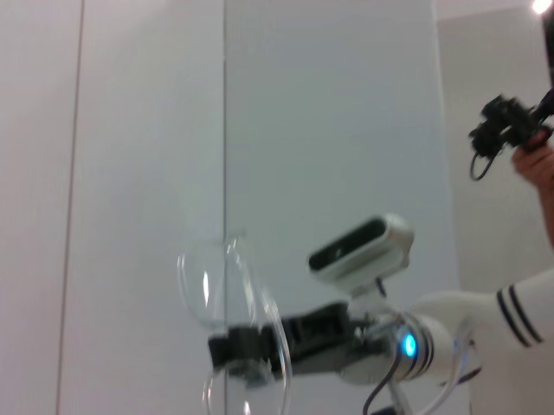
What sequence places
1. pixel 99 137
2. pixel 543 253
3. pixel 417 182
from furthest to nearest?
pixel 543 253 → pixel 417 182 → pixel 99 137

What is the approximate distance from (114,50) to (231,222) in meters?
0.35

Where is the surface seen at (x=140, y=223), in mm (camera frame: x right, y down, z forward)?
(-165, 17, 668)

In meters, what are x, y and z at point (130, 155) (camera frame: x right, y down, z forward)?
(-0.175, -0.068, 0.659)

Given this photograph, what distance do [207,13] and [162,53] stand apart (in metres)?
0.19

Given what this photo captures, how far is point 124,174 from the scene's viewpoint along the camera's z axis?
2.113ft

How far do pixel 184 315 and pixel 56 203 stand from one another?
283 mm

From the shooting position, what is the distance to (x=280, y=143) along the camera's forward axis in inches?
35.27

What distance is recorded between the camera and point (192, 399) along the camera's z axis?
75.4 centimetres

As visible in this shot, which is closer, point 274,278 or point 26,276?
point 26,276

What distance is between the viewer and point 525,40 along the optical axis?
163.7 centimetres

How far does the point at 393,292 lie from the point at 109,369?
1.384 feet

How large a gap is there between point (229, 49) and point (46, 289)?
0.59 metres

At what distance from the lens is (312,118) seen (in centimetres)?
88.9

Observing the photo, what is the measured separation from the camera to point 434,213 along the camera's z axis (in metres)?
0.81

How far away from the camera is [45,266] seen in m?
0.51

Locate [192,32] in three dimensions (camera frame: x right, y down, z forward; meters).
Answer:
(-0.124, -0.281, 0.838)

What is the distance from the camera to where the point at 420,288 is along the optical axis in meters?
0.79

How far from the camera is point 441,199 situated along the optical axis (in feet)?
2.66

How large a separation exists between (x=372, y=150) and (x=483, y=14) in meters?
1.11

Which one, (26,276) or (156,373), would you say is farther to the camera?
(156,373)

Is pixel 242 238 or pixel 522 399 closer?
pixel 242 238

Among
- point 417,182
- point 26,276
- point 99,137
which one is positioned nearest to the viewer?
point 26,276
